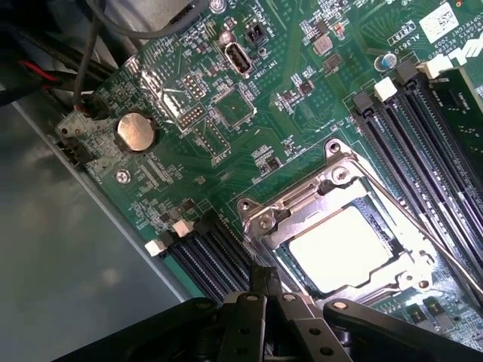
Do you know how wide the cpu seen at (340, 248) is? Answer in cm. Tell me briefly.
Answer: The real width of the cpu seen at (340, 248) is roughly 4.2cm.
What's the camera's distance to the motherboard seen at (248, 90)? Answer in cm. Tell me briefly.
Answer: The motherboard seen at (248, 90) lies at roughly 14.8cm from the camera.
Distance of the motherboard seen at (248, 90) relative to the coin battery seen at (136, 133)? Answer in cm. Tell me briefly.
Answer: Between the coin battery seen at (136, 133) and the motherboard seen at (248, 90), the distance is 6.2cm.
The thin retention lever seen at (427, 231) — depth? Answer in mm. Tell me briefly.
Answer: The camera sees the thin retention lever seen at (427, 231) at a depth of 155mm.
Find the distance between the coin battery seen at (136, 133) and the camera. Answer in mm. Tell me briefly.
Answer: From the lens, the coin battery seen at (136, 133) is about 155mm away.
